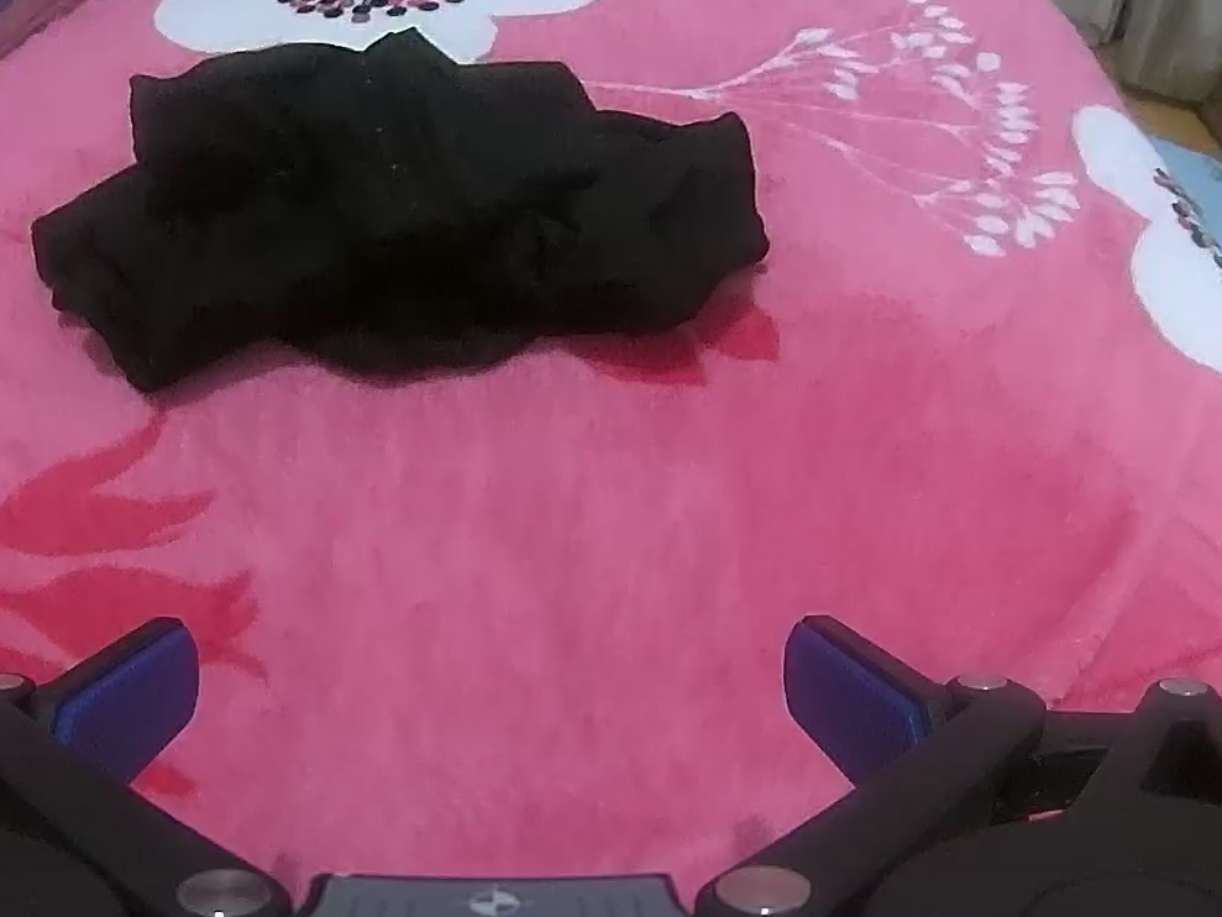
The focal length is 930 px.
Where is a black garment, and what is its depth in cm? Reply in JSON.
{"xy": [389, 208], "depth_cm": 26.7}
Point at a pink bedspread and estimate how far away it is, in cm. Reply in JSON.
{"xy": [986, 420], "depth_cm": 27.4}
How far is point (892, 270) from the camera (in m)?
0.319
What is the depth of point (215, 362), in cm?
30.3
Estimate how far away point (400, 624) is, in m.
0.243
